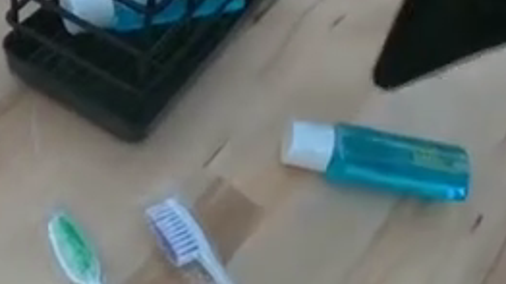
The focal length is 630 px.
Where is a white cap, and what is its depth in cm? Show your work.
Position in the image: (308, 143)
Opposite edges: (283, 139), (334, 150)
Size in the image = sqrt((334 - 283)**2 + (150 - 139)**2) = 52 px
Actual size ~ 2.4 cm
Distance = focal length * actual size / size in the image = 630 * 2.4 / 52 = 29.1 cm
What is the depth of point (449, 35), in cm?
26.5
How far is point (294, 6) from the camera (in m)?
0.363
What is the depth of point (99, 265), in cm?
25.9
